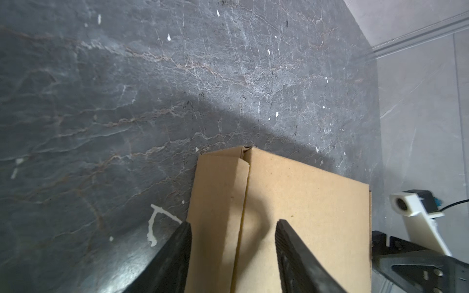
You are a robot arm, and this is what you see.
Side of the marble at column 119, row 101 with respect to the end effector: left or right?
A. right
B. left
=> B
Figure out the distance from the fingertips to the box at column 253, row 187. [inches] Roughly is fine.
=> 1 inch
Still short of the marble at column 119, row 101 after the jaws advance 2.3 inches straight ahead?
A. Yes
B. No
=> B
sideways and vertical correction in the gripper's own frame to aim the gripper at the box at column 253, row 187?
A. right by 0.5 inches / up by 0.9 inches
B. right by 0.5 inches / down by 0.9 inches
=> A
